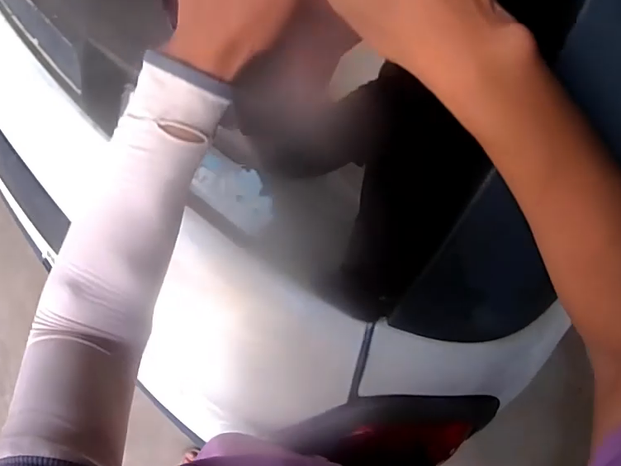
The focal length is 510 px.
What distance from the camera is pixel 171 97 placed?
0.929 feet

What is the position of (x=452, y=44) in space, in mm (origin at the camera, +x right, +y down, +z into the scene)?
(68, -88, 221)

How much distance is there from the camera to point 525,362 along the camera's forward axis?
0.52 m

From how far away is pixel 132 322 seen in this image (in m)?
0.32

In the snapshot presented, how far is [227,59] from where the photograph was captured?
0.28 metres

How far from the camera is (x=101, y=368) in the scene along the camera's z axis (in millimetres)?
297

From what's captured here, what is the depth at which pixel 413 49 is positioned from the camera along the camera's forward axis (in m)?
0.23

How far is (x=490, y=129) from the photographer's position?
0.767 feet

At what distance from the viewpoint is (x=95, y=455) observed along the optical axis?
0.796 feet

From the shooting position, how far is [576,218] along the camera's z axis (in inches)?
9.18
